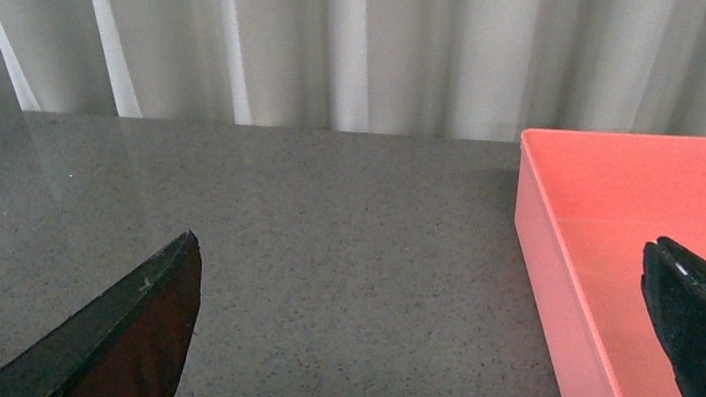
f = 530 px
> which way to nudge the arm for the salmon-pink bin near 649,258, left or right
right
